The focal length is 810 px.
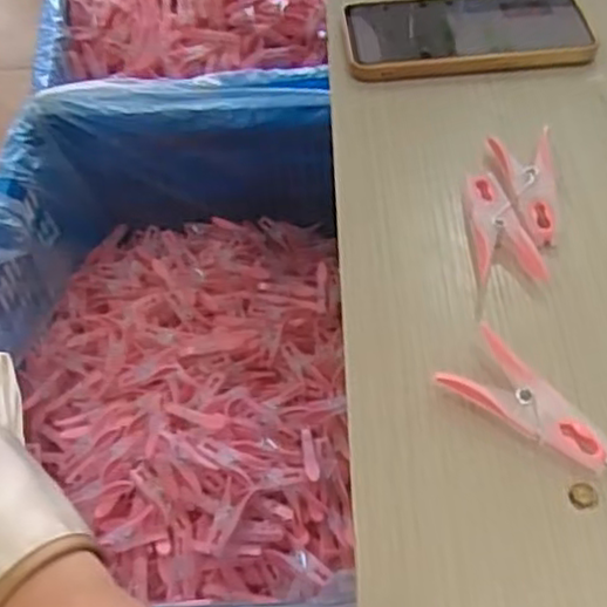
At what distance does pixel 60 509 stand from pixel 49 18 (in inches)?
38.45

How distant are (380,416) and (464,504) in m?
0.053

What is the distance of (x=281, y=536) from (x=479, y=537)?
1.713 feet

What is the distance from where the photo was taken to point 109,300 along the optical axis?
1046 millimetres

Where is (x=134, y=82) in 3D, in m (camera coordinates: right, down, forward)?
(-0.214, -0.281, 1.039)

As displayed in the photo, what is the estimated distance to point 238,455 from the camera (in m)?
0.852

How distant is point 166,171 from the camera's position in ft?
3.561

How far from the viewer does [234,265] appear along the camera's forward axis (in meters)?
1.057

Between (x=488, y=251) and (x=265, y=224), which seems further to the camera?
(x=265, y=224)

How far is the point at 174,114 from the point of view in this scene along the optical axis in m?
1.005

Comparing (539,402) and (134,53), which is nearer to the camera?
(539,402)

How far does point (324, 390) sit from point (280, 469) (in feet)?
0.375

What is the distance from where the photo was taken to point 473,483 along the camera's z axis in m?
0.335

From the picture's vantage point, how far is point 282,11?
1140 millimetres

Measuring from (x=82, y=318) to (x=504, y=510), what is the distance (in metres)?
0.790

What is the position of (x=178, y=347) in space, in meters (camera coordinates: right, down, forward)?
(-0.145, 0.051, 0.958)

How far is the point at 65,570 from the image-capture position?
31.0 centimetres

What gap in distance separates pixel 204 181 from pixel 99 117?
155 mm

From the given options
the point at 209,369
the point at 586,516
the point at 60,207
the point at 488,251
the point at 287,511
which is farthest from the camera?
the point at 60,207

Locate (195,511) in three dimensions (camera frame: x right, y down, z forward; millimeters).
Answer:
(-110, 211, 835)

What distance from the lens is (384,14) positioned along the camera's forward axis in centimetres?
52.5

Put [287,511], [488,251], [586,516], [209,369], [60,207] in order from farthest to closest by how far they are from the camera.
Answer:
[60,207], [209,369], [287,511], [488,251], [586,516]

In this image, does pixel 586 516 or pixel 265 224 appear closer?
pixel 586 516
